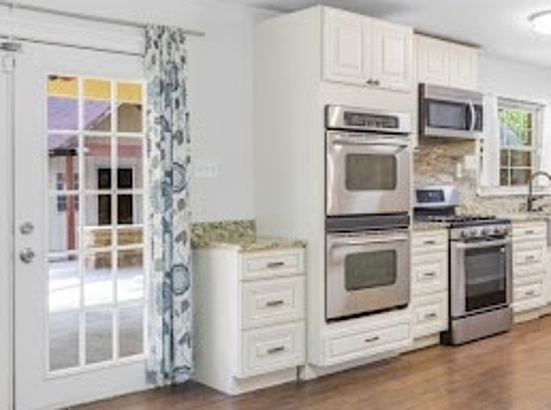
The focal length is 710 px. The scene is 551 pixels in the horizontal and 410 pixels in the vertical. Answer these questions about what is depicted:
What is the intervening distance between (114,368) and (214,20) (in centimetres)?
217

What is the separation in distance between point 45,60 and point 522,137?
4.58 metres

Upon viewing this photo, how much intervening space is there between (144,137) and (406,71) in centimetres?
176

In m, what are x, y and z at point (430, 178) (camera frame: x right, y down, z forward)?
(1.29, -0.22, 5.73)

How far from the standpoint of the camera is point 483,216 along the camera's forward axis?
5.42 m

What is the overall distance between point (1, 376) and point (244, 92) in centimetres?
215

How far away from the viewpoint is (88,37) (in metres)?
4.03

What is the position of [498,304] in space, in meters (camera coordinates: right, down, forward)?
(1.77, 0.78, 5.38)

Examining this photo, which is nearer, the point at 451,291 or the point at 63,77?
the point at 63,77

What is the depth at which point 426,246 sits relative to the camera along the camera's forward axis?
4862mm

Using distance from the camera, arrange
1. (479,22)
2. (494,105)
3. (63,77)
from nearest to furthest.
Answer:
(63,77) → (479,22) → (494,105)

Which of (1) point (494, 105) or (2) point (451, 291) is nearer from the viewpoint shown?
(2) point (451, 291)

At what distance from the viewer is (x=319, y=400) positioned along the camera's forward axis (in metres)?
3.93

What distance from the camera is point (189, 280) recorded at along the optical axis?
424 centimetres

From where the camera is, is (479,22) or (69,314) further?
(479,22)

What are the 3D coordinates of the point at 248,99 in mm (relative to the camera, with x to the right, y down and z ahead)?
(-155, -688, 4657)

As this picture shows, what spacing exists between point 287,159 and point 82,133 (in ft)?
3.87

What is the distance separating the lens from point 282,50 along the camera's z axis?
4448 millimetres

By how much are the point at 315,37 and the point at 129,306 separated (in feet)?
6.29

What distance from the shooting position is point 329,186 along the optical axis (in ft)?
13.9

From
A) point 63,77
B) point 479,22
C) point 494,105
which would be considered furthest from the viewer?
point 494,105

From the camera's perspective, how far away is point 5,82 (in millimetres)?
3781

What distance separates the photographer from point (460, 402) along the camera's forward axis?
147 inches
